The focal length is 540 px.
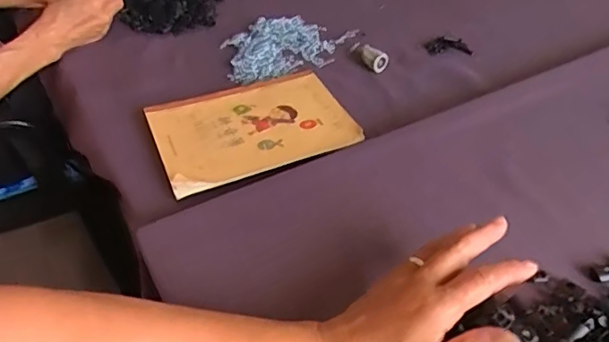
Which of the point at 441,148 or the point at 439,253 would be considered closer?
the point at 439,253

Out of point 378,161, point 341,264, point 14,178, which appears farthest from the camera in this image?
point 14,178

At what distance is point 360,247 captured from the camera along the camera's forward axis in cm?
46.8

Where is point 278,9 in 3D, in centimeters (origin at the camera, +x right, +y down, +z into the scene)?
(-4.1, -26.4, 87.9)

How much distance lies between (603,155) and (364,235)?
283 millimetres

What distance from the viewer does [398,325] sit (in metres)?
0.341

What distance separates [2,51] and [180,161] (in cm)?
29.3

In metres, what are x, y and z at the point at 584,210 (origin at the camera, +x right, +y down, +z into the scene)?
(0.260, 0.037, 0.494)

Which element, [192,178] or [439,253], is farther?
[192,178]

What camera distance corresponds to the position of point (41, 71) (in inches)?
28.23

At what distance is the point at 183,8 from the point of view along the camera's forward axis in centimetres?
81.7

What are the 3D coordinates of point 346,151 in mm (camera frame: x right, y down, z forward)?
(44, -20, 564)

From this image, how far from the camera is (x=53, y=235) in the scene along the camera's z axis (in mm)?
839

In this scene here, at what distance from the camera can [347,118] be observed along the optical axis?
24.16 inches

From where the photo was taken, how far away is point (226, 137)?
588 mm

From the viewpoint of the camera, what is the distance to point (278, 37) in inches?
29.91

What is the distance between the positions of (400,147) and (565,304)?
215 millimetres

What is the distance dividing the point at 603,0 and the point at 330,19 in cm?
50.4

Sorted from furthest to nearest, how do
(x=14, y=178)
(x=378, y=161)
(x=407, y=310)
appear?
(x=14, y=178)
(x=378, y=161)
(x=407, y=310)

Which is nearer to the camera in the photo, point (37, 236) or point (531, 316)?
point (531, 316)

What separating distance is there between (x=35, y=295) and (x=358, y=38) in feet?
1.884

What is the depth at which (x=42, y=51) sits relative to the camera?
703 mm

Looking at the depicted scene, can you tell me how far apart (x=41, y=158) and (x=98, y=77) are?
0.649 ft
